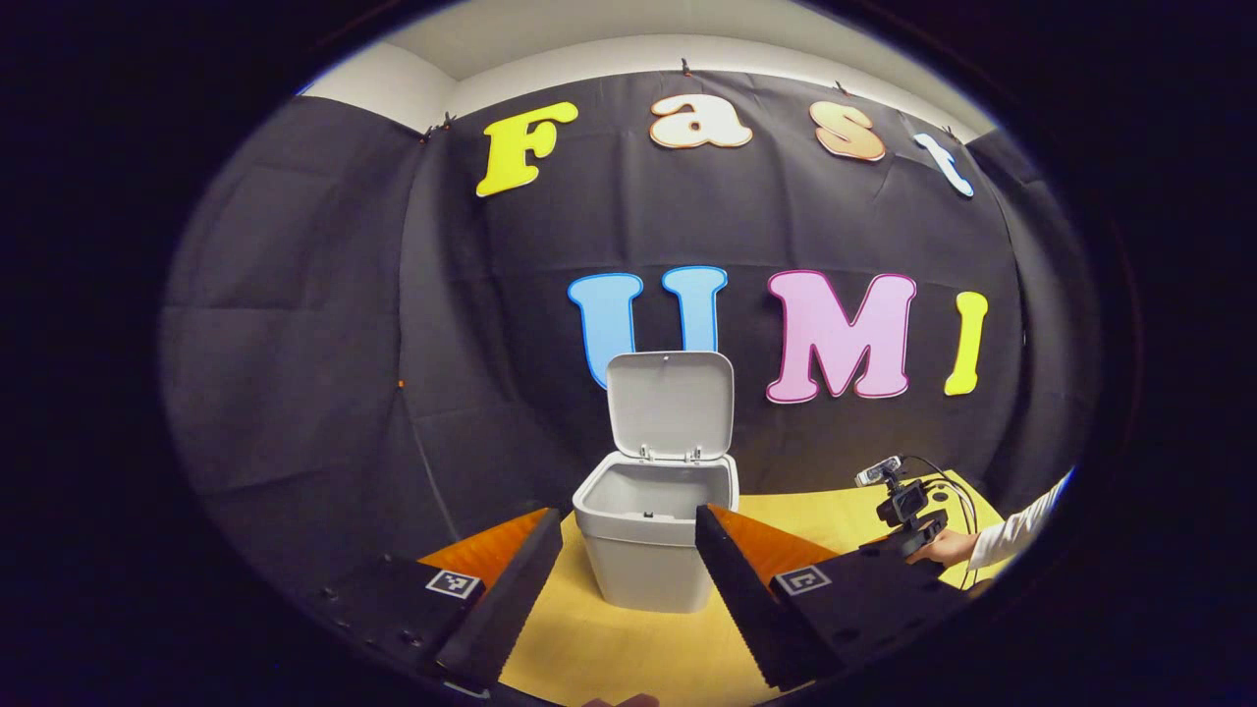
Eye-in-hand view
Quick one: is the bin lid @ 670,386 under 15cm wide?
No.
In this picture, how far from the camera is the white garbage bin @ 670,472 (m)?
0.504m.
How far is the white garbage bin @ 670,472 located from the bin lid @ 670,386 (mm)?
178mm.
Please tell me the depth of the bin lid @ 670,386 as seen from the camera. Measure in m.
0.468m.
